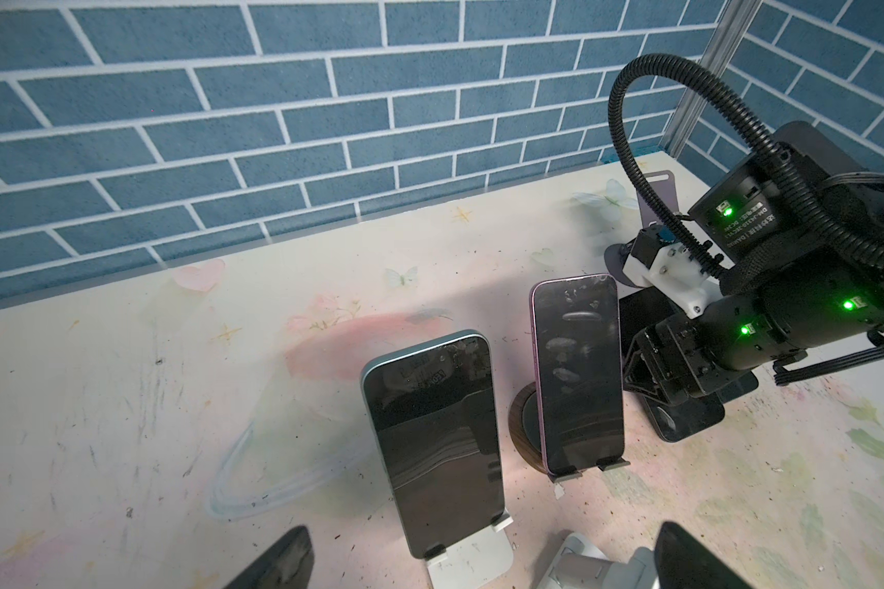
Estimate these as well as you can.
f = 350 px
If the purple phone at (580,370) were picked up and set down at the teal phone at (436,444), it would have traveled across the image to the left.
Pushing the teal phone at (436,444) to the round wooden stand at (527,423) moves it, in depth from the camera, farther
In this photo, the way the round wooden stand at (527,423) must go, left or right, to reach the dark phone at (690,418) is right.
